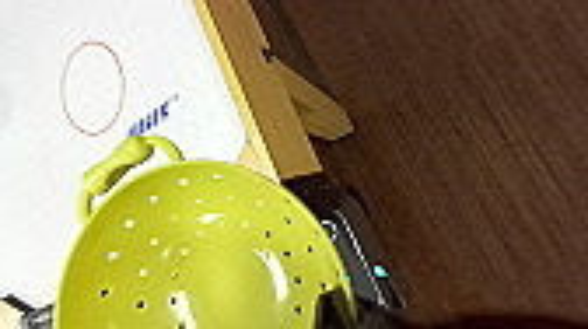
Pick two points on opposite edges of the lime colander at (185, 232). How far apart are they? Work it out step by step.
True size ~ 11.4 cm
Edges: (82, 232), (323, 232)
Size in pixels = 323 - 82 = 241 px
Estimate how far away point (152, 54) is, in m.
0.37
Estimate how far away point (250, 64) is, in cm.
35.8
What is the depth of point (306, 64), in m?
1.07
